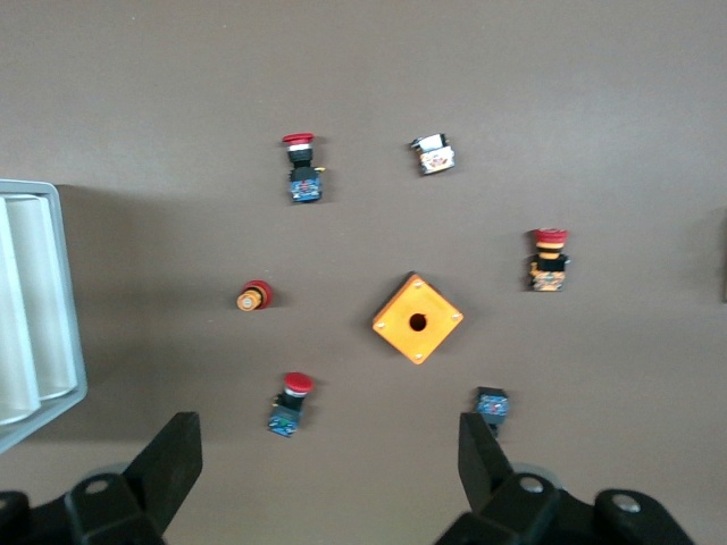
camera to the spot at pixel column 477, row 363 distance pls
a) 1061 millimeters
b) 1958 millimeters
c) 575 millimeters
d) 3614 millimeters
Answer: c
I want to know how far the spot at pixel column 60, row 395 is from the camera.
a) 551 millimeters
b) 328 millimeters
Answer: a
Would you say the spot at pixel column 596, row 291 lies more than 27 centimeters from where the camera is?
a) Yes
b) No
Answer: a
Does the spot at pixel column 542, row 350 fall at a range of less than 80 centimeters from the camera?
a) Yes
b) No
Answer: a
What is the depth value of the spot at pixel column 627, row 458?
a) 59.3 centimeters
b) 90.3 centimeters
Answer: a
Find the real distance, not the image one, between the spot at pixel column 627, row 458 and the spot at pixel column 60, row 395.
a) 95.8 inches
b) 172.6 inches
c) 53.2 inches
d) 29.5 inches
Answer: d
